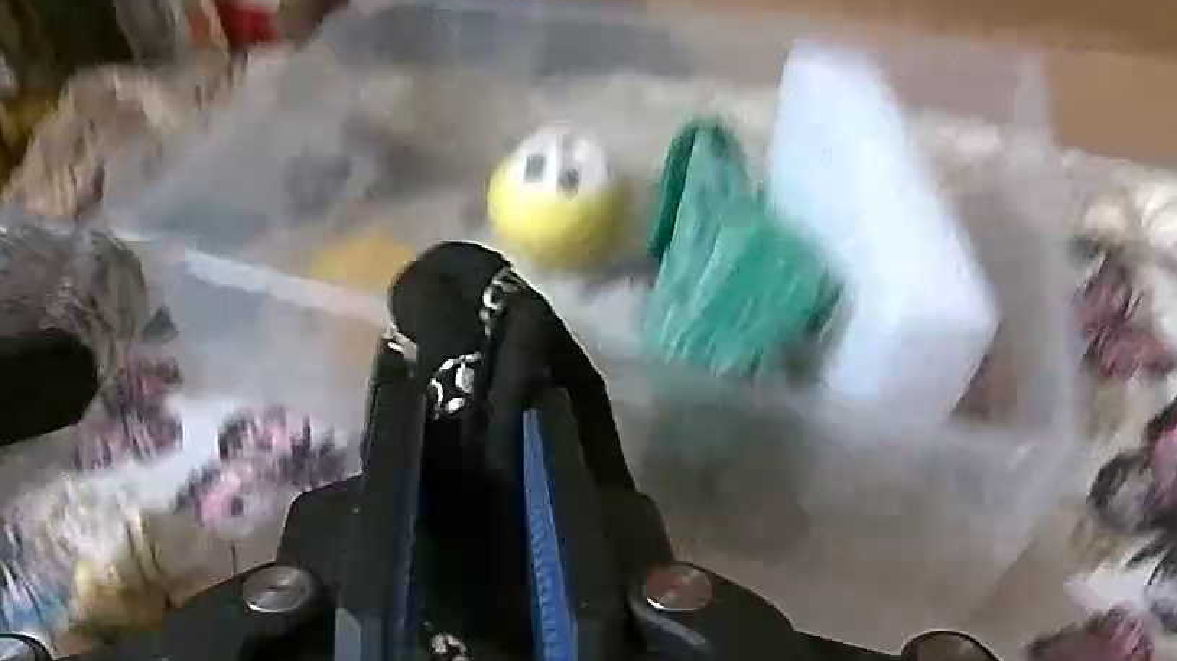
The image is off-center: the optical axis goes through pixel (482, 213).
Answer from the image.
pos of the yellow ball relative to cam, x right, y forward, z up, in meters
(0.029, 0.292, 0.001)
